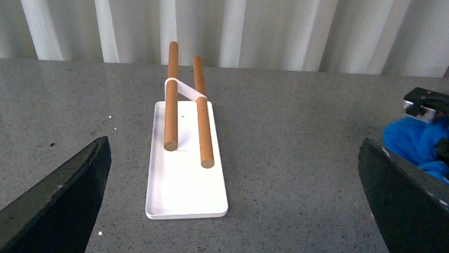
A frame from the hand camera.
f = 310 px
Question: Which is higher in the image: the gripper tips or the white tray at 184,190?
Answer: the gripper tips

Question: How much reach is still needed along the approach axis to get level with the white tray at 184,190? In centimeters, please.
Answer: 21.3 cm

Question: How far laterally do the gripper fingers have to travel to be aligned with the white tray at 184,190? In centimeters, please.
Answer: 3.5 cm to the left

